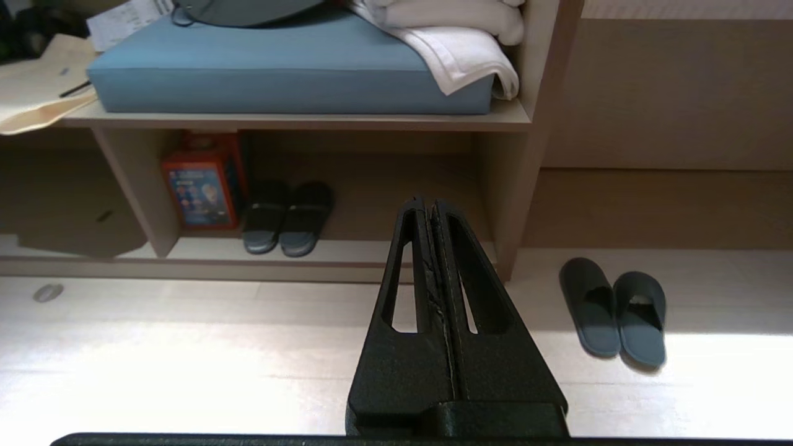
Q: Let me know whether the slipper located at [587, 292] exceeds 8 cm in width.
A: yes
